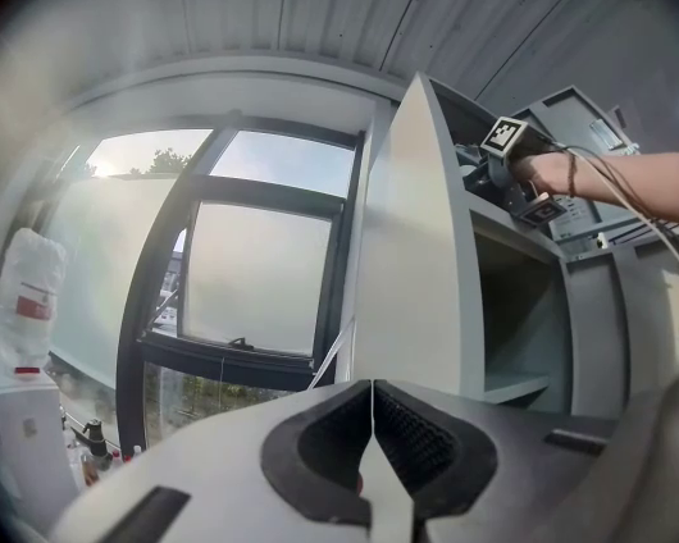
| more remote of the spot at pixel <190, 259> and the spot at pixel <342, 140> | The spot at pixel <342, 140>. |
| the spot at pixel <204, 183> minus the spot at pixel <511, 220> depth | 76 cm. |
| distance from camera to the spot at pixel <518, 177> | 19 cm. |
| direct distance the spot at pixel <258, 206>–the spot at pixel <190, 259> | 48 cm. |
| measured depth of the spot at pixel <404, 106> | 41 cm. |
